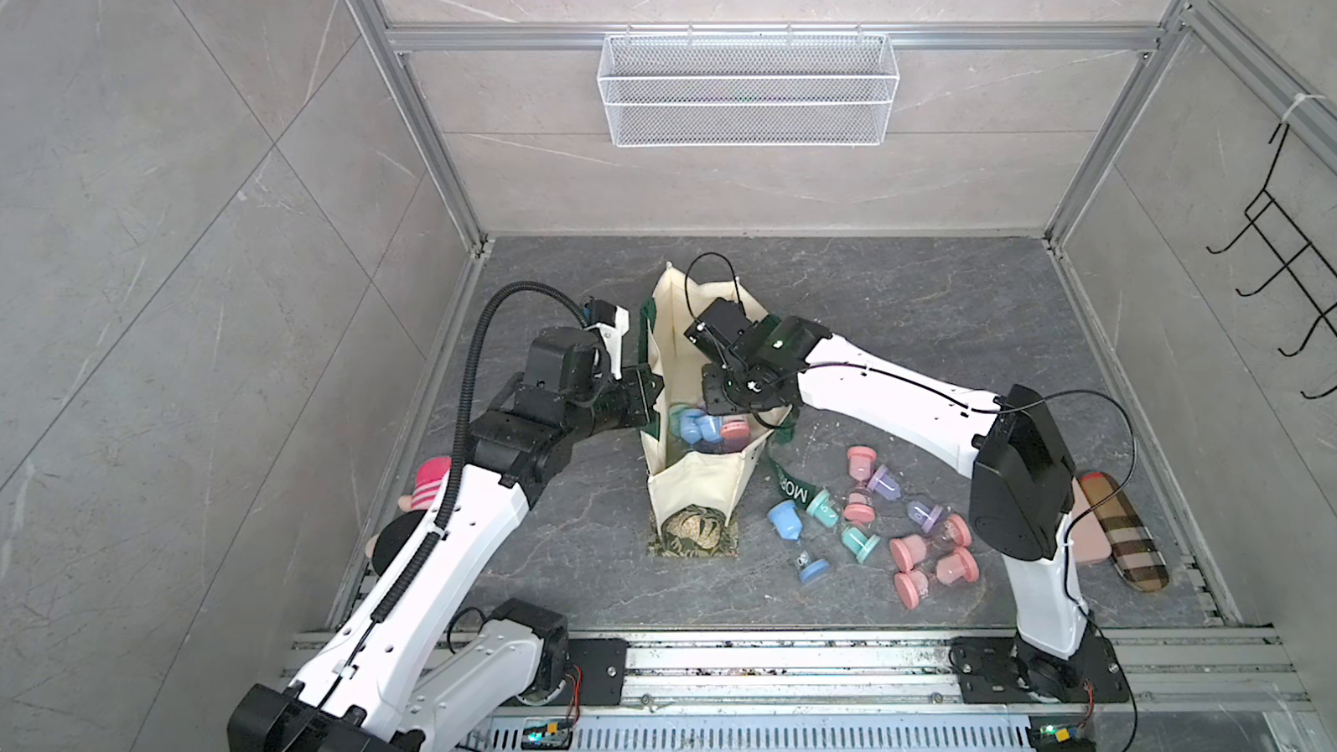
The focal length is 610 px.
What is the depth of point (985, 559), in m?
0.841
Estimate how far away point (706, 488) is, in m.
0.762
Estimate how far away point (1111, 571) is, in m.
0.830
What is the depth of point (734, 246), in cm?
122.3
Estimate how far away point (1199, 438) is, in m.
0.920
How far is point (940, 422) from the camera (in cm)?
52.2
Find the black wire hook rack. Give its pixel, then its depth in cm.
(1265, 215), 77.8 cm
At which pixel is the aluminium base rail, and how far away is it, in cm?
(974, 681), 74.1 cm
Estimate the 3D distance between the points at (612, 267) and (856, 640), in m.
0.747
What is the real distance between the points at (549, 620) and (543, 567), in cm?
17.5
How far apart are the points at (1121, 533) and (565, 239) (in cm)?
105.1
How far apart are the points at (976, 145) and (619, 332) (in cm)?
76.6
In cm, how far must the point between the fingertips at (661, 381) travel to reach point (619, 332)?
11.0
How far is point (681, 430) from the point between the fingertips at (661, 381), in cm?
15.0
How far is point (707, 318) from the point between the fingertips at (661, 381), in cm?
16.1
